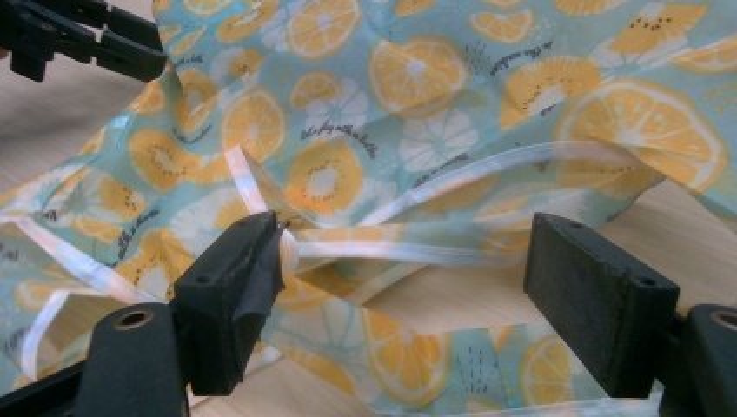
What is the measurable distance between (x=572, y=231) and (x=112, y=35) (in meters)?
0.34

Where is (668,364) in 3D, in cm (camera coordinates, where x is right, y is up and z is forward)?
(5.2, -2.7, 6.5)

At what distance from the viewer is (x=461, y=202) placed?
17.0 cm

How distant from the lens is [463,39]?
18.7 centimetres

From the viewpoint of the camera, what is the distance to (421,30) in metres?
0.19

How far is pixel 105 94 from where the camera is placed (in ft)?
1.11

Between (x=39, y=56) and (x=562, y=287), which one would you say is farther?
(x=39, y=56)

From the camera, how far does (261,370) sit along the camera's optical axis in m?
0.17

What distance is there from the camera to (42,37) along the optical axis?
26.9cm

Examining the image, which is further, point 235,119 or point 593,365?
point 235,119

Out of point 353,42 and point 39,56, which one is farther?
point 39,56

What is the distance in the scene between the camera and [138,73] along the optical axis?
0.30 meters

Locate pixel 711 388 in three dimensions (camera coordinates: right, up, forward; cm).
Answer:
(4.7, -2.5, 5.2)

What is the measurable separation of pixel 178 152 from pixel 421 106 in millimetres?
151

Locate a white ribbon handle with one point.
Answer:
(409, 252)

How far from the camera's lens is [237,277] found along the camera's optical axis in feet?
0.24

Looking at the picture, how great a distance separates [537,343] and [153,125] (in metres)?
0.24
